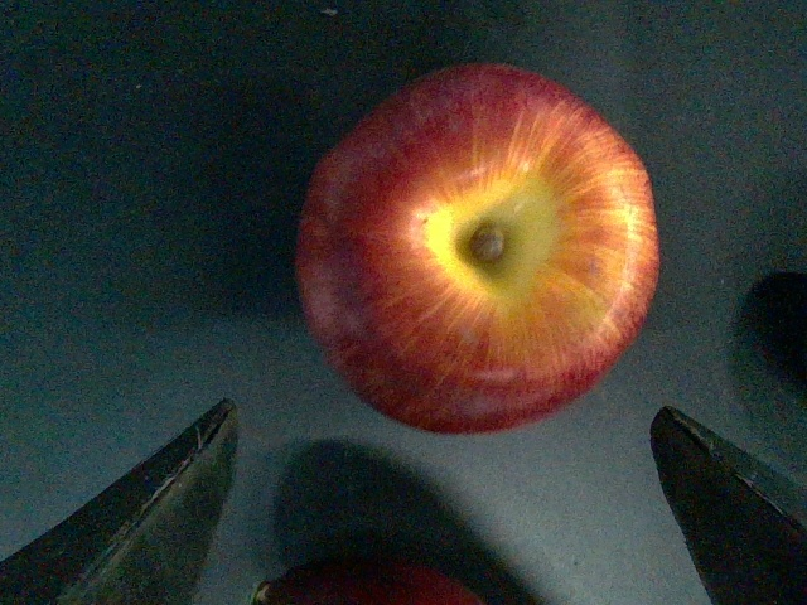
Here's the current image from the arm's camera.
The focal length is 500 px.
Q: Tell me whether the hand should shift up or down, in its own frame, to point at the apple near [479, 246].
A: up
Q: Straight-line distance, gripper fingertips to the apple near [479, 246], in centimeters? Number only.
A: 3.5
